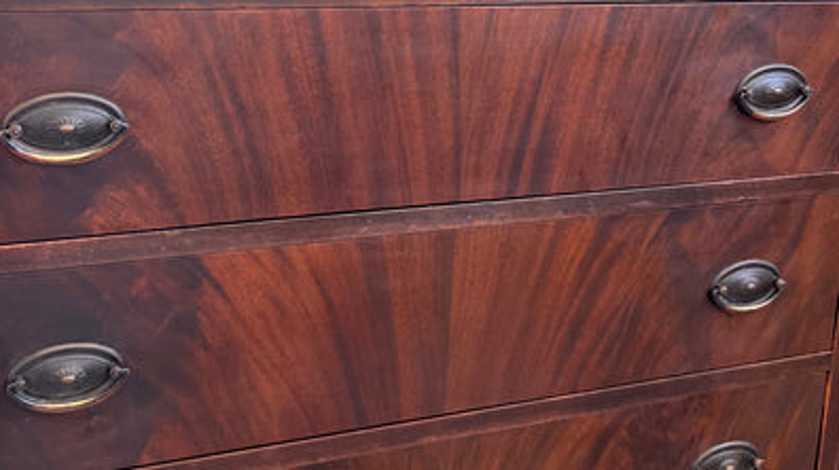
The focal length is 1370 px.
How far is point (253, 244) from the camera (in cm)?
118.7
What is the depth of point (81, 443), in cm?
115.5
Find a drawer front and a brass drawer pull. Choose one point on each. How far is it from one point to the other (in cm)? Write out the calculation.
Drawer front: pixel (342, 106), depth ~ 119.9 cm
Brass drawer pull: pixel (64, 128), depth ~ 111.1 cm
Difference across the image ~ 22.6 cm
Depth difference = 119.9 - 111.1 = 8.8 cm
Distance = sqrt(difference across the image**2 + depth difference**2) = sqrt(22.6**2 + 8.8**2) = 24.3 cm
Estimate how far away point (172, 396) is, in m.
1.179
